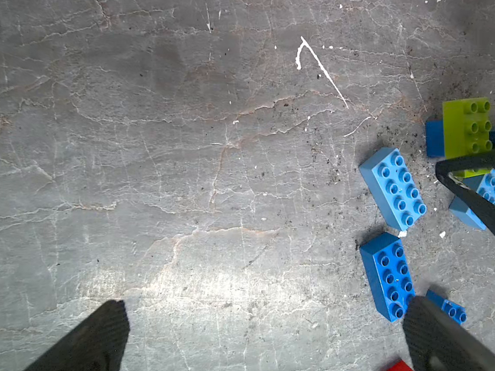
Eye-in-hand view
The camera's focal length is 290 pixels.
Are my fingertips within 20 inches of the lime-green brick at [466, 120]?
A. No
B. Yes
Answer: B.
Looking down from my wrist, is the small blue brick at [385, 174] off to my left?
A. No
B. Yes
Answer: A.
depth of the small blue brick at [385, 174]
A. 9.7 inches
B. 5.0 inches
C. 2.6 inches
Answer: A.
